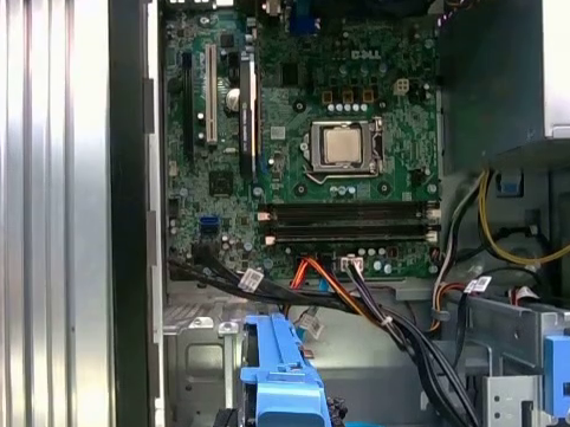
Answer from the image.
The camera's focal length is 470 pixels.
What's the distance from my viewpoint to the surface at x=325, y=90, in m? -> Depth: 0.431 m.
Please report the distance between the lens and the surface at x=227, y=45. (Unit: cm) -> Somewhere near 42.4 cm.
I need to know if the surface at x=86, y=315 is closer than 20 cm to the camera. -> no
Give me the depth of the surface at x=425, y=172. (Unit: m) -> 0.427 m, roughly.
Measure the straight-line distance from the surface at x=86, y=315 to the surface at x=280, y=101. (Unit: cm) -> I'd say 26.5 cm.
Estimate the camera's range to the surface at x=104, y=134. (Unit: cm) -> About 43.1 cm.
